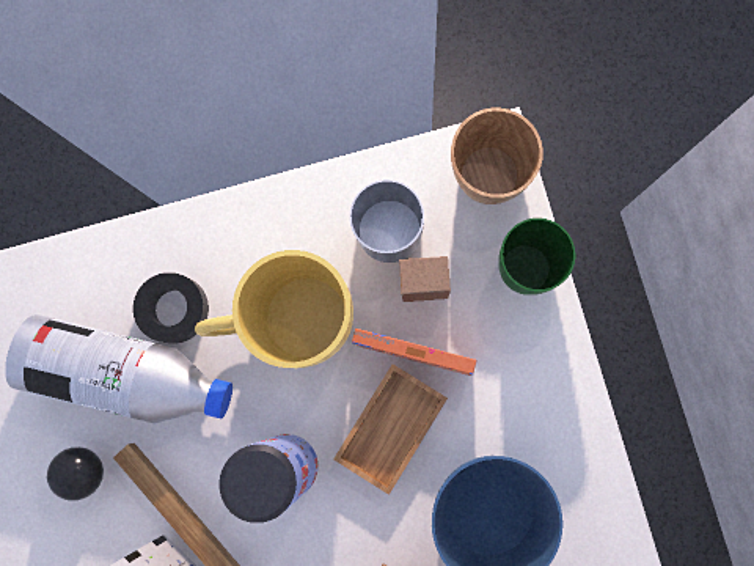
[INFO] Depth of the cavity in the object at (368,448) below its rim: 0.6 inches
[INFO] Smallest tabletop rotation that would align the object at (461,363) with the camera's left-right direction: 15°
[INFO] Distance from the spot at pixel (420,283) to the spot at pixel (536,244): 4.7 inches
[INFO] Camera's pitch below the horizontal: 82°
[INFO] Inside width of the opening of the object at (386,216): 2.2 inches
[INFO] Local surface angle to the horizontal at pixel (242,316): 86°
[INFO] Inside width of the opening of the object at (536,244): 2.1 inches
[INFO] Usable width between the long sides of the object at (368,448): 1.8 inches
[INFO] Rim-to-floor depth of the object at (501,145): 2.8 inches
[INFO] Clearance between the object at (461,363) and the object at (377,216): 2.4 inches
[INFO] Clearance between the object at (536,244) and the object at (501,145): 0.9 inches
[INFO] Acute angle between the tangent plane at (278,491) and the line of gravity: 89°
